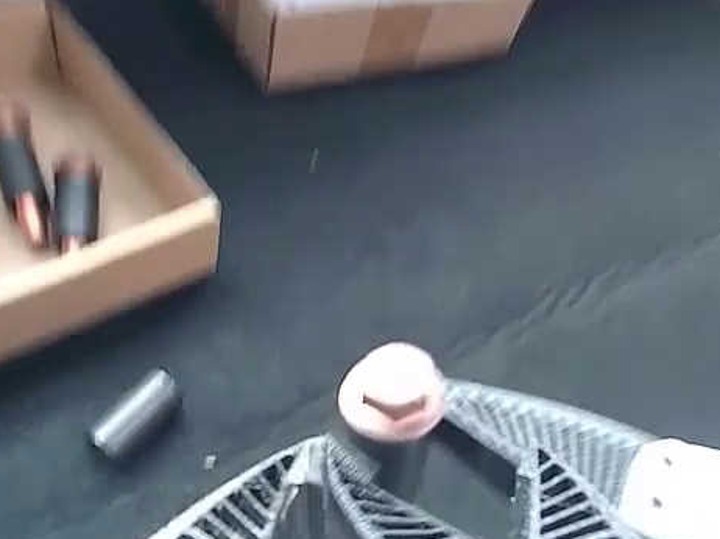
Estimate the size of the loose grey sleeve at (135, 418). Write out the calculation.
Real size ≈ 3.8 cm
Opposite edges: (100, 451), (175, 382)
Size in the image = √((175 - 100)² + (451 - 382)²) = 102 px
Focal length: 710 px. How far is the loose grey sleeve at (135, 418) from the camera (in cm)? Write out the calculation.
Depth = focal length · real size / size in the image = 710 · 3.8 / 102 = 26.5 cm
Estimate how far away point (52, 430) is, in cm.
26.2
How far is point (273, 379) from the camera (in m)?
0.303
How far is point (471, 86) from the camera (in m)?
0.453
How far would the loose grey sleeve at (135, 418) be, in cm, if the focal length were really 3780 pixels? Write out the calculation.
Depth = focal length · real size / size in the image = 3780 · 3.8 / 102 = 140.8 cm
